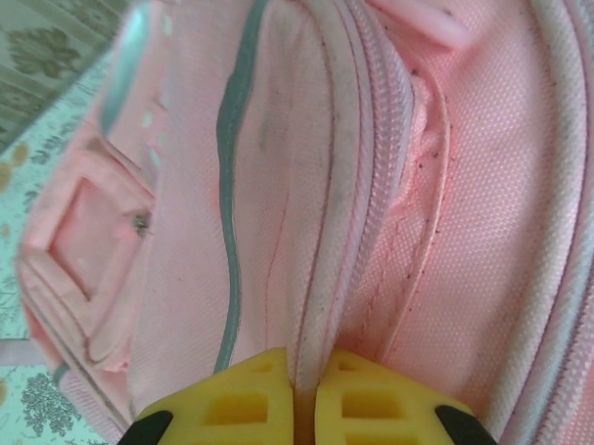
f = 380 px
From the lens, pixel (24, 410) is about 0.388 m away.
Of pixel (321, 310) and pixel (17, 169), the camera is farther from pixel (17, 169).
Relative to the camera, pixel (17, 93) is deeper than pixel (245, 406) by 0.367 m.
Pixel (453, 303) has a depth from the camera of 0.085 m.
